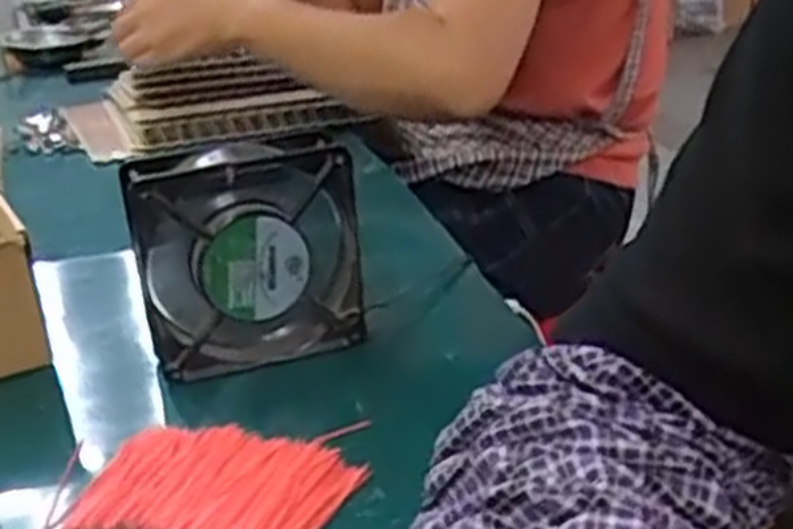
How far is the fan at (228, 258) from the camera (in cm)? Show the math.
Edges: (139, 277), (358, 234)
Real size ≈ 12.3 cm
Apparent size = sqrt((358 - 139)^2 + (277 - 234)^2) = 223 px
Focal length ≈ 1050 px
Depth = focal length * real size / apparent size = 1050 * 12.3 / 223 = 57.9 cm
